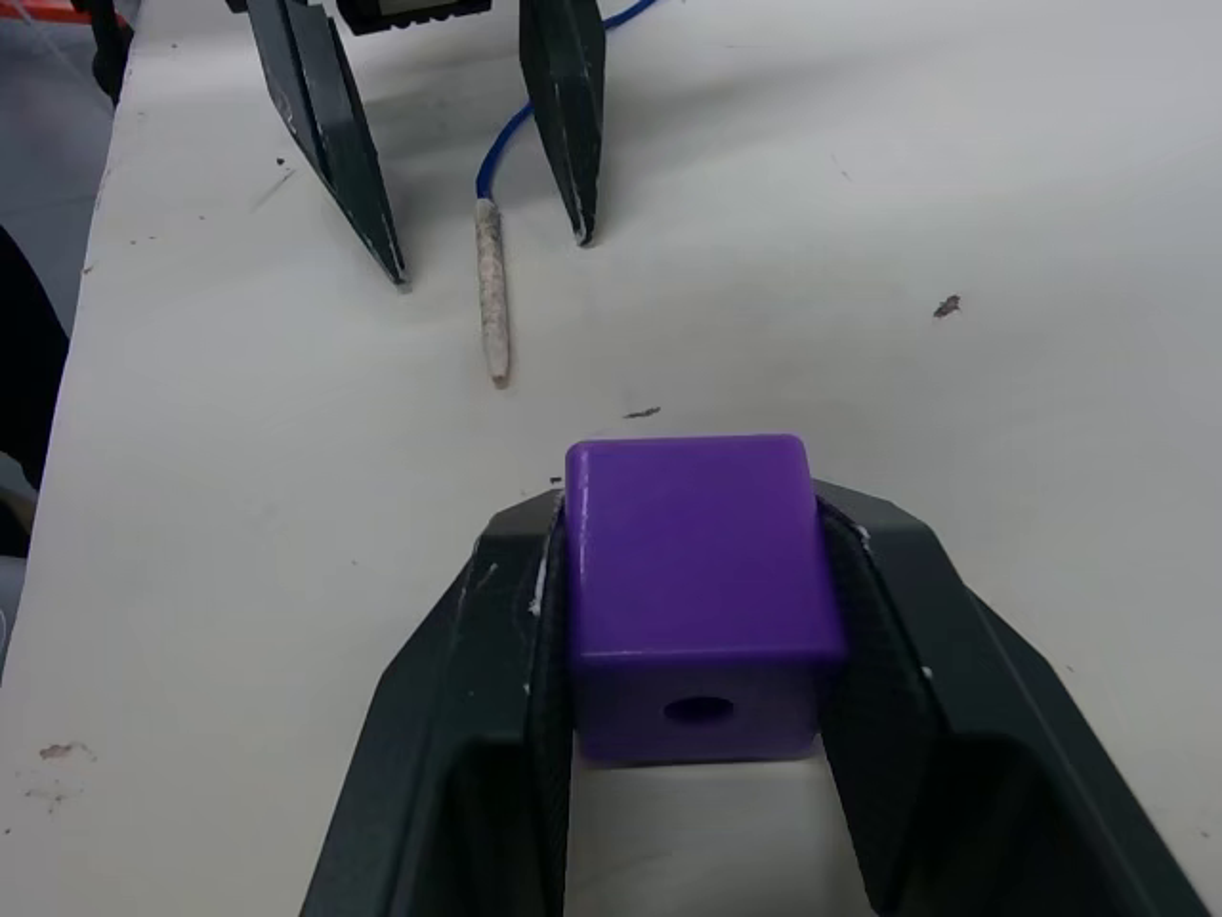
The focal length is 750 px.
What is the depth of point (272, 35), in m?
0.137
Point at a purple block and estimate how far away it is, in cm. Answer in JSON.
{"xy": [697, 587], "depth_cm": 7.6}
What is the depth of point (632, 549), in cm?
7.9
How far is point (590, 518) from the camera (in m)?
0.082
